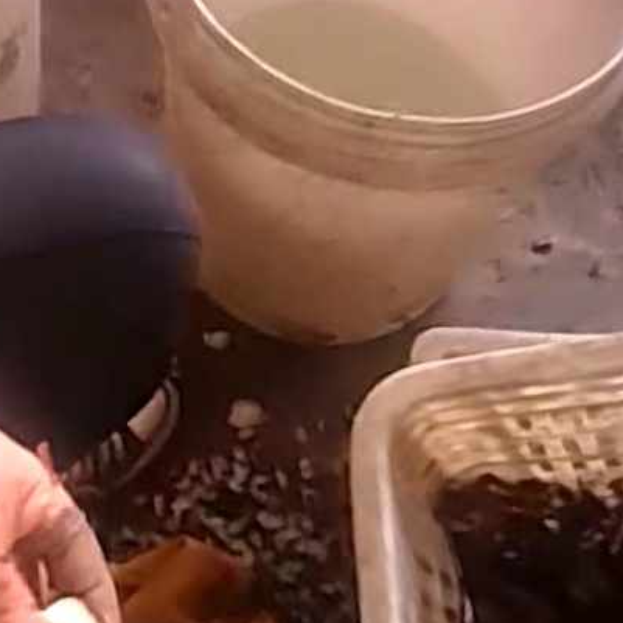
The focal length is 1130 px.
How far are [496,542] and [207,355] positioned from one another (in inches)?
15.78

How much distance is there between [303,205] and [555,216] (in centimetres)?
38.7

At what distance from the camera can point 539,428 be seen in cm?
53.6

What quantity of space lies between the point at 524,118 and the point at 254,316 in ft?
1.158

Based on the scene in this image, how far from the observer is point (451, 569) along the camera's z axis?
561 millimetres

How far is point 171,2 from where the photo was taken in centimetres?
65.7

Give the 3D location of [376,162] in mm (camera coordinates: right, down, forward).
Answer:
(36, -84, 644)

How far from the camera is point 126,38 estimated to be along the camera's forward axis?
105.1cm

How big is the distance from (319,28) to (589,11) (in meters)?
0.224

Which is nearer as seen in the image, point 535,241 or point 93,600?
point 93,600

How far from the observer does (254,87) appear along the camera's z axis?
630 mm

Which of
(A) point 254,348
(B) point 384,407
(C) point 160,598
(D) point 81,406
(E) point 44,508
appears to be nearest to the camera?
(E) point 44,508

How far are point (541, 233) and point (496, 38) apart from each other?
0.614 feet

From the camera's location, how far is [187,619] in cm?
70.7

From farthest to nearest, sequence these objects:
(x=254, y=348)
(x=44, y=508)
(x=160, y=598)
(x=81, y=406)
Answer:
(x=254, y=348), (x=160, y=598), (x=81, y=406), (x=44, y=508)

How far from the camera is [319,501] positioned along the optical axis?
897mm

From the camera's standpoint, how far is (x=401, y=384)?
1.632 feet

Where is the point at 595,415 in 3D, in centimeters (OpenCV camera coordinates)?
(12.4, 4.5, 52.1)

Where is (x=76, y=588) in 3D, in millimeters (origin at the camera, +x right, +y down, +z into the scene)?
(-87, 103, 416)

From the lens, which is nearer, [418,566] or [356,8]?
[418,566]

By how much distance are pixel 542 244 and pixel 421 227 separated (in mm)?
311

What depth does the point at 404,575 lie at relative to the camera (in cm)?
47.6

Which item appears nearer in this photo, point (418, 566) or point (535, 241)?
point (418, 566)
